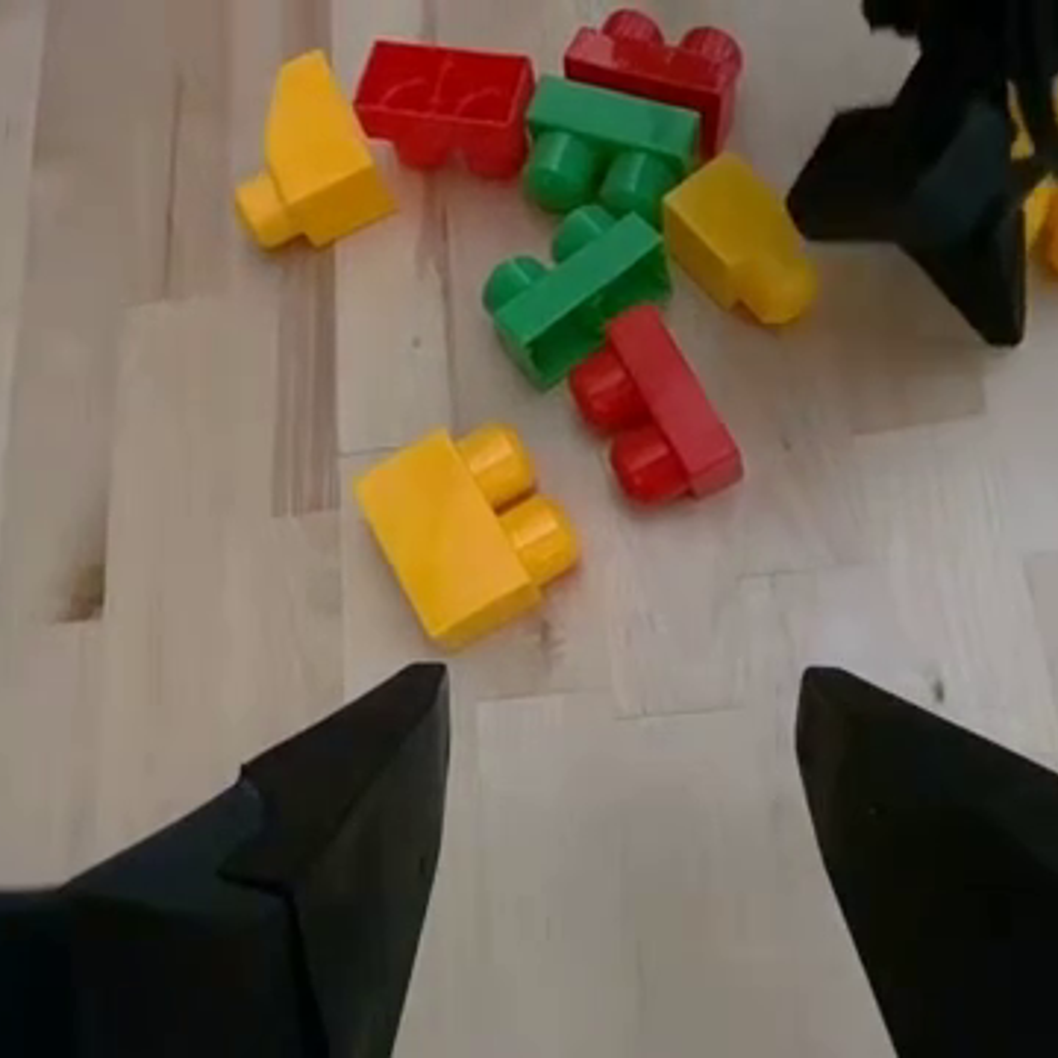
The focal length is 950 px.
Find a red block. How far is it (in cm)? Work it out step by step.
Location: (636, 386)
Endpoints: (606, 340), (696, 495)
Span in the image = sqrt((696 - 606)**2 + (495 - 340)**2) = 179 px
True span ~ 6.3 cm
Distance from the camera = focal length * true span / span in the image = 950 * 6.3 / 179 = 33.4 cm
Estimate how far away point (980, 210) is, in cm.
25.9
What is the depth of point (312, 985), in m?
0.060
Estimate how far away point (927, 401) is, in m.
0.333
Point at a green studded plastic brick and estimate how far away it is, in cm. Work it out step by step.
Location: (615, 142)
Endpoints: (533, 138), (684, 176)
Span in the image = sqrt((684 - 533)**2 + (176 - 138)**2) = 156 px
True span ~ 5.9 cm
Distance from the camera = focal length * true span / span in the image = 950 * 5.9 / 156 = 35.9 cm
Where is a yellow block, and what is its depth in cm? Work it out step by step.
Location: (733, 239)
Endpoints: (685, 179), (801, 312)
Span in the image = sqrt((801 - 685)**2 + (312 - 179)**2) = 176 px
True span ~ 6.2 cm
Distance from the camera = focal length * true span / span in the image = 950 * 6.2 / 176 = 33.5 cm
